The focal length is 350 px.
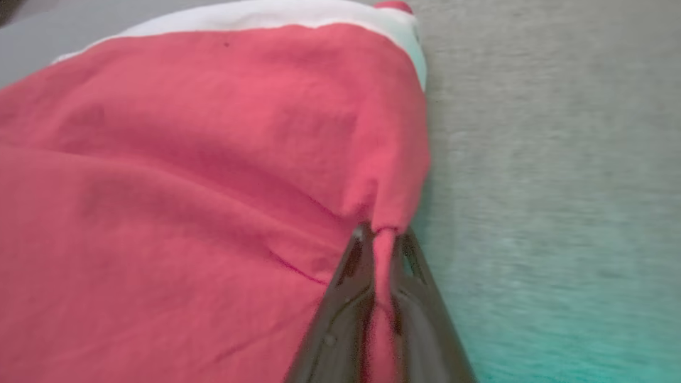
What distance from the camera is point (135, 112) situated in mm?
122

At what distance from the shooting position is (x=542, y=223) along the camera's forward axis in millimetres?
90

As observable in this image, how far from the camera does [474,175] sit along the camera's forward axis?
0.103 metres

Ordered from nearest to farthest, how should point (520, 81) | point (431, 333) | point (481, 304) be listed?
point (431, 333)
point (481, 304)
point (520, 81)

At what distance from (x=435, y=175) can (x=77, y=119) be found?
0.403ft

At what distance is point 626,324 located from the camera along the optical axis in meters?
0.073

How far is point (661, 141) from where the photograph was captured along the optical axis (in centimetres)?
8.8

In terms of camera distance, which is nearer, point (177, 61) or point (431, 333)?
point (431, 333)

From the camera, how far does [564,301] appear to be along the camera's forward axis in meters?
0.080

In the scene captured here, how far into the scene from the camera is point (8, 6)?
185.1 centimetres

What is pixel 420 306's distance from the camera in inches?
2.71

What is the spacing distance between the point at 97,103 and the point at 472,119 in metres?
0.126

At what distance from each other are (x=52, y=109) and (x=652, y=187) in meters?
0.201

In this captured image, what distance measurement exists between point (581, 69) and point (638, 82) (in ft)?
0.055

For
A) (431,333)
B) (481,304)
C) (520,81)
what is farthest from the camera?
(520,81)

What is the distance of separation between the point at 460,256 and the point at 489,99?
55 mm

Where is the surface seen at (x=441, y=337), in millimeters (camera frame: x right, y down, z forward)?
(19, 27, 62)

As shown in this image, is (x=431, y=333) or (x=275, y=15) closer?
(x=431, y=333)

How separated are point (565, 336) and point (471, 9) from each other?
4.86 inches

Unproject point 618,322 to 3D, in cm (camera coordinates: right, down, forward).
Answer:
(6.5, 3.1, 7.4)

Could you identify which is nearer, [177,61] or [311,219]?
[311,219]

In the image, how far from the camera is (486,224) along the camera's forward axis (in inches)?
3.73

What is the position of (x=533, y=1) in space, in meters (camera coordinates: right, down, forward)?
(0.074, -0.073, 0.128)
